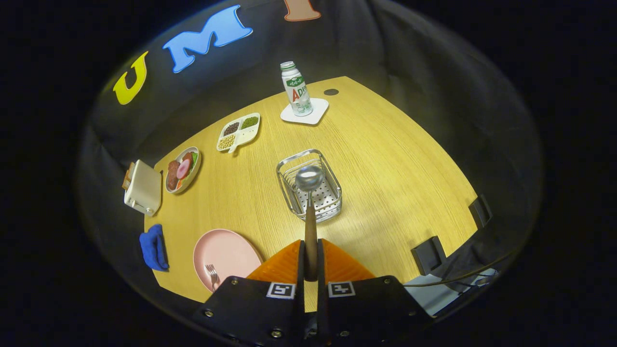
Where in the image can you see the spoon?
(309, 193)

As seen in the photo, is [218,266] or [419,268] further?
[218,266]

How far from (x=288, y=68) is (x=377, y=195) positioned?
406mm

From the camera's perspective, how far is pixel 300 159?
35.4 centimetres

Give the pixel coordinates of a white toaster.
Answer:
(142,188)

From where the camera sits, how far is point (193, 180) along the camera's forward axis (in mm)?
401

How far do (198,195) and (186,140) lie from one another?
0.45 meters

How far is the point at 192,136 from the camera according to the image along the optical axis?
57.9cm

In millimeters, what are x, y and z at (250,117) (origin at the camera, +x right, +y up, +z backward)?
(-219, 254, -489)

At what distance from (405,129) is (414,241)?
1.029 feet

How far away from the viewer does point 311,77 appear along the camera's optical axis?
55.6cm

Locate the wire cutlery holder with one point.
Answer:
(332, 205)

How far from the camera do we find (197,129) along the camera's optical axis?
0.57 metres

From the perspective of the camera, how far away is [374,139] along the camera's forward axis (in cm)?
34.7

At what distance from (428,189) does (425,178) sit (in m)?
0.03

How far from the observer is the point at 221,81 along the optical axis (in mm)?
425

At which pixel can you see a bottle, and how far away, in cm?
(296, 89), 35.5 cm

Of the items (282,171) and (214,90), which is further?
(214,90)

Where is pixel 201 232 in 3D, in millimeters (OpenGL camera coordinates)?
(-276, -151, -303)

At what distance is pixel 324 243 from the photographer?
132mm

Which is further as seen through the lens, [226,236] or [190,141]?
[190,141]

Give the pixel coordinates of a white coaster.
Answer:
[315, 115]

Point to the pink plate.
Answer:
(226, 250)
